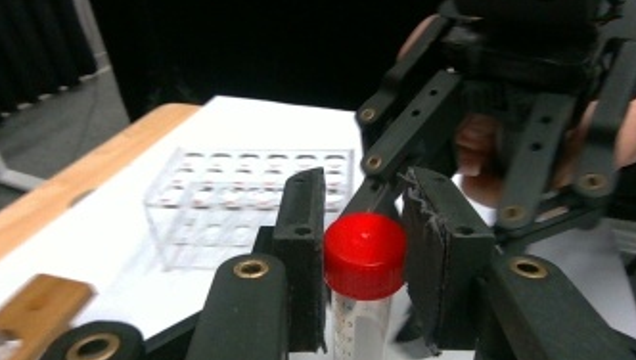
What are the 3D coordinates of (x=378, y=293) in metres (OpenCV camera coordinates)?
(0.013, 0.025, 0.090)

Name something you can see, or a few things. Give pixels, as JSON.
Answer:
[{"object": "clear plastic rack", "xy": [246, 198]}]

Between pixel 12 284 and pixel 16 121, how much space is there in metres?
2.107

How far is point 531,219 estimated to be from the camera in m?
0.118

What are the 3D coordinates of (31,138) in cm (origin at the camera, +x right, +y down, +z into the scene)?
(-128.3, -18.4, 187.2)

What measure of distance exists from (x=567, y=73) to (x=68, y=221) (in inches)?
16.76

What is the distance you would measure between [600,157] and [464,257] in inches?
3.34

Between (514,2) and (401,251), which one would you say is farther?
(514,2)

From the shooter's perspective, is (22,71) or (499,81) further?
(22,71)

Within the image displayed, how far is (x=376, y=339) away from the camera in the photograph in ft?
0.325

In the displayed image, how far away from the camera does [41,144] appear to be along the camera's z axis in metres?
1.836

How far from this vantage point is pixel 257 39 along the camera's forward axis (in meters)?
1.209

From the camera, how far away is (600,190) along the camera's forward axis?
12.0cm

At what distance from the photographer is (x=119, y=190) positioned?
0.441m

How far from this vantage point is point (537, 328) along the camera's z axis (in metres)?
0.054

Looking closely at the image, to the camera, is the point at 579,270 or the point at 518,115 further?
the point at 579,270

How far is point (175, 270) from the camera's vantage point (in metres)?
0.342

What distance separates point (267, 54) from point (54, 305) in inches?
43.14
